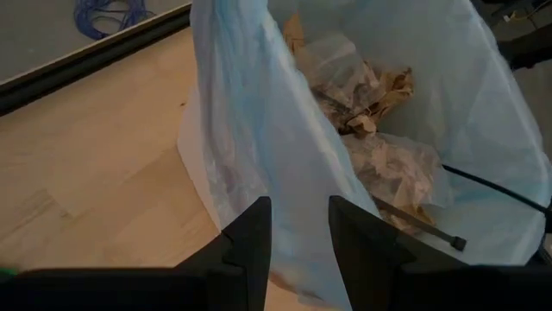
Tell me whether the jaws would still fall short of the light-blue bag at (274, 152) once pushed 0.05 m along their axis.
Nope
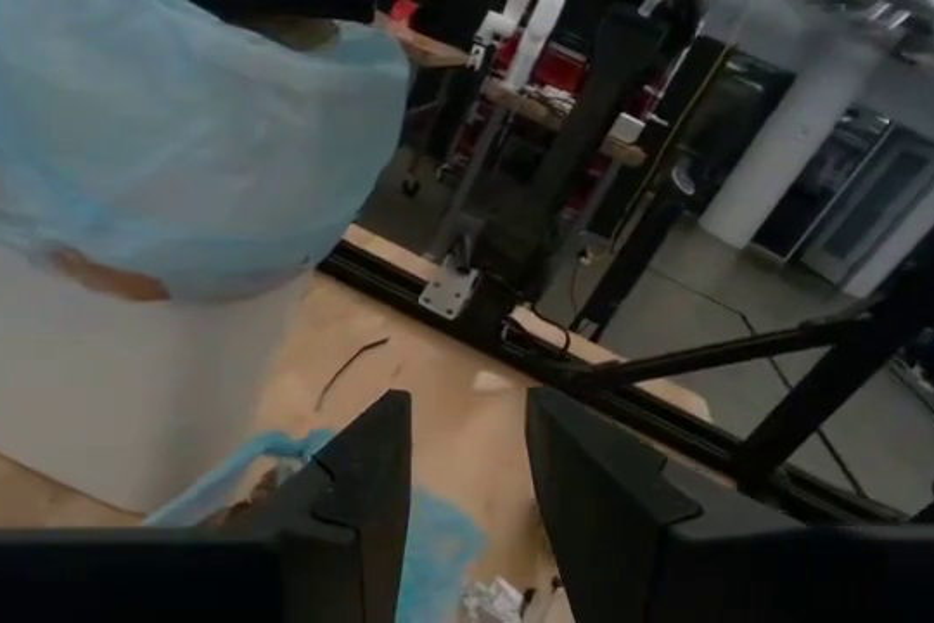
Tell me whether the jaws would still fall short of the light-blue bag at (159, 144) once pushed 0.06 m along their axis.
Yep
